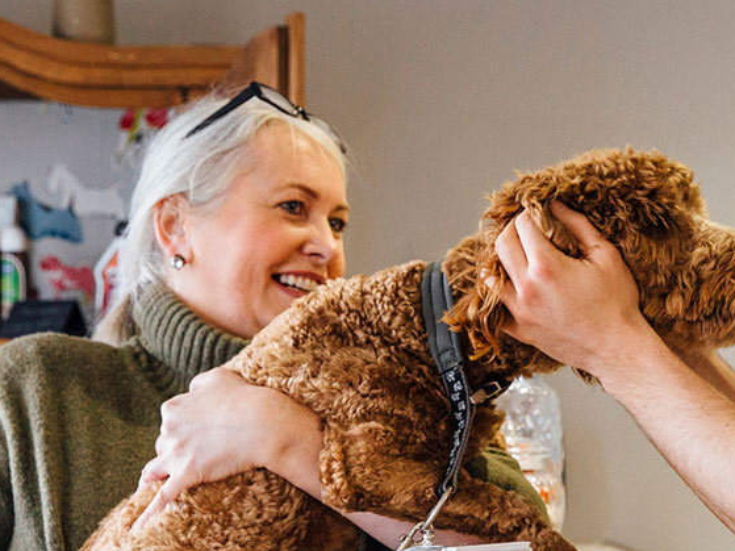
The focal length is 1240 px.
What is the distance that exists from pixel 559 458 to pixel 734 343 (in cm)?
157

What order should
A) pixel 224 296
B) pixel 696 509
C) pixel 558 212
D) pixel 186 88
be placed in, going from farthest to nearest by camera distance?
pixel 696 509
pixel 186 88
pixel 224 296
pixel 558 212

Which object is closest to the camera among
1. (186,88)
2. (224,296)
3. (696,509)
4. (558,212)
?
(558,212)

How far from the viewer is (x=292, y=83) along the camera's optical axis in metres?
2.21

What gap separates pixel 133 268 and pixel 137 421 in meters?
0.29

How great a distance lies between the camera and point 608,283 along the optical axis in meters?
1.11

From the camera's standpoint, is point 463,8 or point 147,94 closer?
point 147,94

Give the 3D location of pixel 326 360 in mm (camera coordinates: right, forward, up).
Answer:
(-38, 1206, -82)

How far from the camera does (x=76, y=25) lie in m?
2.58

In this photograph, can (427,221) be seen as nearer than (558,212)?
No

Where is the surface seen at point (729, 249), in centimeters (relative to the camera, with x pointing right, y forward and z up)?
(34, 115, 3)

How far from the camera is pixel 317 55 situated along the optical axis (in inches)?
115

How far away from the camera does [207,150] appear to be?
174cm

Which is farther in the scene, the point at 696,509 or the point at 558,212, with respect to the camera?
the point at 696,509

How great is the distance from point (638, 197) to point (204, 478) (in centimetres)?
49

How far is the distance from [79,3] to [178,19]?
35 cm

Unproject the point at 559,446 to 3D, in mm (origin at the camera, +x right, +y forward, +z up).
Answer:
(430, 2750, -384)

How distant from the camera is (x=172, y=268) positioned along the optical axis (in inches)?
70.9

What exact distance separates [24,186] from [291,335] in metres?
1.77

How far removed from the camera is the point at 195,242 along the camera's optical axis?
1.76 m

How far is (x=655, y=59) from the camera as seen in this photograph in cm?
289

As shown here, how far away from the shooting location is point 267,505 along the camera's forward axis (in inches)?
46.9

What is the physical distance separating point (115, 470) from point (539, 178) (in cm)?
74
